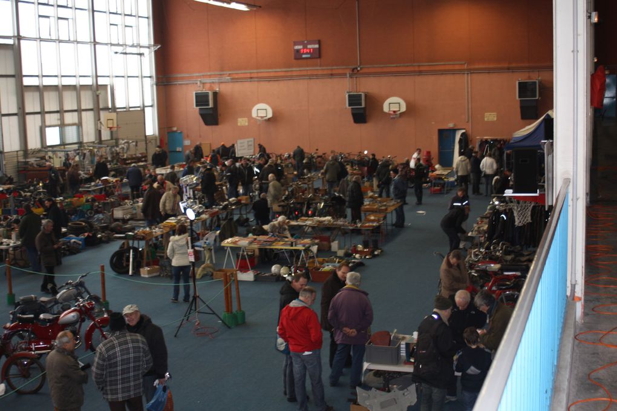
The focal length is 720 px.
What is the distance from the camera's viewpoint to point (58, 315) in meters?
8.51

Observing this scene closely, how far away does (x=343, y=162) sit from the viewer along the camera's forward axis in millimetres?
24906

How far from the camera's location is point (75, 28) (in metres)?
25.9

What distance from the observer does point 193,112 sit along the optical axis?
30.5 metres

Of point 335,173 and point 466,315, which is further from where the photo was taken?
point 335,173

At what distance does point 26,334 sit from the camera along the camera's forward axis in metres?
8.38

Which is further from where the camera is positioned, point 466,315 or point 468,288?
point 468,288

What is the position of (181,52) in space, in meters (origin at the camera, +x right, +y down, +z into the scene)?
(-5.36, -6.42, 30.30)

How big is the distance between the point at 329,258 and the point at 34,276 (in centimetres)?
537

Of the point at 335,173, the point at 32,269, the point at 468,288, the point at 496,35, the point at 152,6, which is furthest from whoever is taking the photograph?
the point at 152,6

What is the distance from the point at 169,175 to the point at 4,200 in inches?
165

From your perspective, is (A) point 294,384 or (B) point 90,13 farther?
(B) point 90,13

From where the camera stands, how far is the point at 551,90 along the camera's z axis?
2478 centimetres

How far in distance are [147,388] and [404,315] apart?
4.14 m

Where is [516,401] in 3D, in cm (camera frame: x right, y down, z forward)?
(57, 54, 199)

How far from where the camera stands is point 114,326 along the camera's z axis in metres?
6.26

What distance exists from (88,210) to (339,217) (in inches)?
256

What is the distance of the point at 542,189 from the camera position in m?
11.0

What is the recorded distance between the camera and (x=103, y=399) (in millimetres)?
7500

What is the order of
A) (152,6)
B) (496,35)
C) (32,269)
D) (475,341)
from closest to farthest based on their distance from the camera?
1. (475,341)
2. (32,269)
3. (496,35)
4. (152,6)

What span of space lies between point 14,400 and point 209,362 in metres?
2.13

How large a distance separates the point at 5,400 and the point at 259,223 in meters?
7.87

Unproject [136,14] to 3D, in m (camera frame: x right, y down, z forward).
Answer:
(-6.93, -7.68, 28.98)
